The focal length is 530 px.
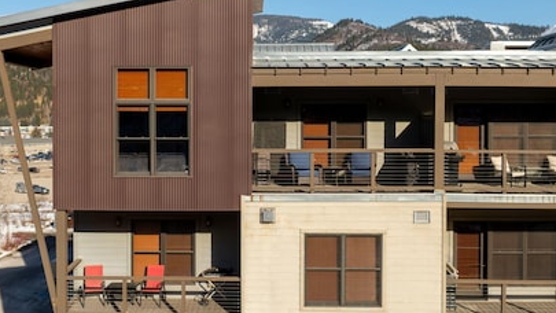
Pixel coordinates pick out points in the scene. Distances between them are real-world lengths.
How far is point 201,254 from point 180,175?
118 inches

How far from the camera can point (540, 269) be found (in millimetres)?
14360

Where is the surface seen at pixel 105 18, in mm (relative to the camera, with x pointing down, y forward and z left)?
(-3074, 11238, 3858)

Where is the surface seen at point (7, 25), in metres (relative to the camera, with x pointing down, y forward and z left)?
(-2.92, 11.07, 6.05)

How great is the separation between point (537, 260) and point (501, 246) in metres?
1.00

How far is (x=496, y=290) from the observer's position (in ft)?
46.6

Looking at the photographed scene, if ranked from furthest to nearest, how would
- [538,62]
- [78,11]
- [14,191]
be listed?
[14,191] > [538,62] > [78,11]

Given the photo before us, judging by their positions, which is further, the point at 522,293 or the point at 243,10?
the point at 522,293

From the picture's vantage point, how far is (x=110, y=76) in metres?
11.3

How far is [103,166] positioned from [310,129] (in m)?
5.60

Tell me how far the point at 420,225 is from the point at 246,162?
410 centimetres

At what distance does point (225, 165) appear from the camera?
38.0 feet

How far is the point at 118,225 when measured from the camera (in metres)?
13.5

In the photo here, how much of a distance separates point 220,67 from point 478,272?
850 centimetres

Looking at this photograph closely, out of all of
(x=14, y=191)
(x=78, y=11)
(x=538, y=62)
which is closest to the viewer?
(x=78, y=11)

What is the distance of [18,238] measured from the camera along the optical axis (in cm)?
3979

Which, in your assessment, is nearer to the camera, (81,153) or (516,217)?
(81,153)

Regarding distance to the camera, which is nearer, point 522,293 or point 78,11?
point 78,11

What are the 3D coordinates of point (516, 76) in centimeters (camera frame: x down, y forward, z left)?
(-180, 1214, -526)

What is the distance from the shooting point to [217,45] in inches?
450

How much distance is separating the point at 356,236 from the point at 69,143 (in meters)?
6.73

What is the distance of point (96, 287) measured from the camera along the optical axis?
12.9m

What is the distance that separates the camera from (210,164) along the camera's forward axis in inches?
456
